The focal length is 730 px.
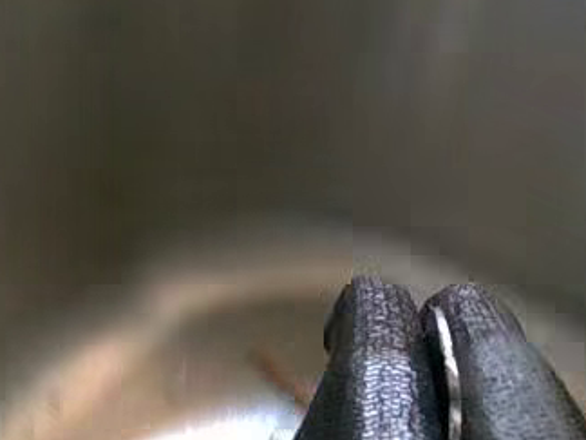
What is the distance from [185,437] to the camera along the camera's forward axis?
33.5 centimetres

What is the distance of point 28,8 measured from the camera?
24.9 centimetres

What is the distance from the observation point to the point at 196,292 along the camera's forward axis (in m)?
0.38

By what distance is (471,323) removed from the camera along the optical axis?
0.271ft

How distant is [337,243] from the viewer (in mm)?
403

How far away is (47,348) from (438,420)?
28.2 cm

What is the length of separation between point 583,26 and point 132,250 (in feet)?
0.75

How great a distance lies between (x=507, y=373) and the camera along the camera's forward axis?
7.2cm

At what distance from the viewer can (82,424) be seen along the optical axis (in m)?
0.32

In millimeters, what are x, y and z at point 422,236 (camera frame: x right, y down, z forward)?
(72, 9, 402)

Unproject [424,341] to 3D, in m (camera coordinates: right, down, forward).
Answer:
(0.015, 0.014, 0.085)

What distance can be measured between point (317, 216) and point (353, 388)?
32.6 cm

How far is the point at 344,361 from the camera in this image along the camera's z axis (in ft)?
0.25

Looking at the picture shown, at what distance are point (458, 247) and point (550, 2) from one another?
14.0 cm

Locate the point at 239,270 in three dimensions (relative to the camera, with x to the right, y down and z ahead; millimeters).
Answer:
(-27, 27, 388)

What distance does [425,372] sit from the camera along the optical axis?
7.6cm
